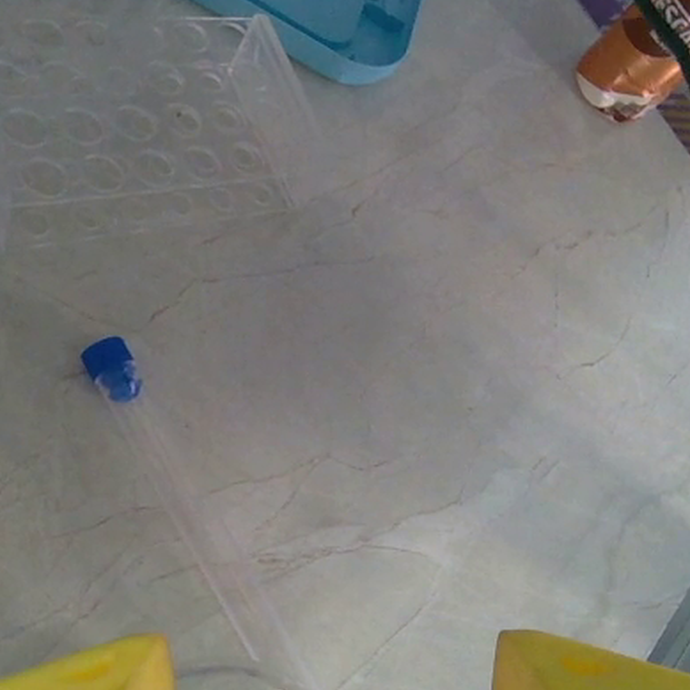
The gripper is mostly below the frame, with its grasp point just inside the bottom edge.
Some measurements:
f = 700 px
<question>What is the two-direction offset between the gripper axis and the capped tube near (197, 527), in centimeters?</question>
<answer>4.5 centimetres left and 7.1 centimetres down</answer>
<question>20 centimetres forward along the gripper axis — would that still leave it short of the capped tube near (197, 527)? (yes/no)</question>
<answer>No</answer>
